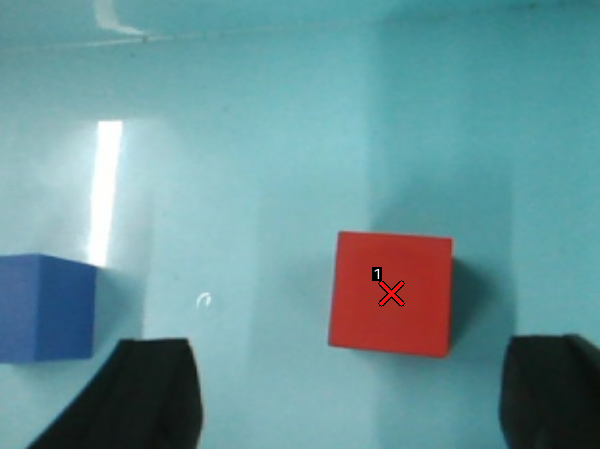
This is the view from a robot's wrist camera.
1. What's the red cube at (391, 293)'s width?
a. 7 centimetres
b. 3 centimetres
b.
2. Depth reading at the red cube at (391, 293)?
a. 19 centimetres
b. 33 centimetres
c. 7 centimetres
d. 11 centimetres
a.
